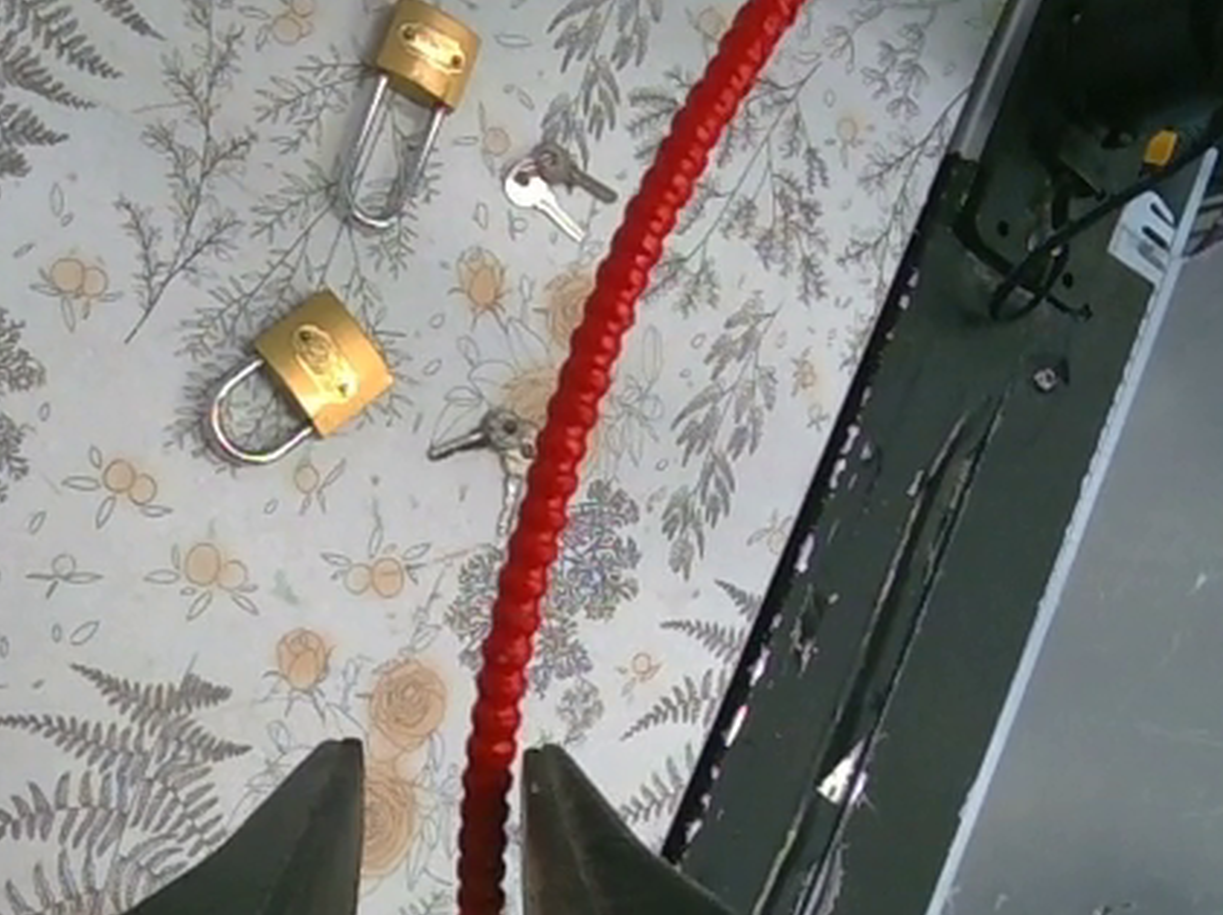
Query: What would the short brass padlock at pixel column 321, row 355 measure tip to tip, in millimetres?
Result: 60 mm
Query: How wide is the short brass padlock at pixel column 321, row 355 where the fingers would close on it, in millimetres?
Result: 35 mm
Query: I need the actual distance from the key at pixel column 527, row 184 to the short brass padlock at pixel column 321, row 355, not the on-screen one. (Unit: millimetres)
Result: 100 mm
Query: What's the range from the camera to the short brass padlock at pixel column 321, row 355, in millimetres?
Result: 390 mm
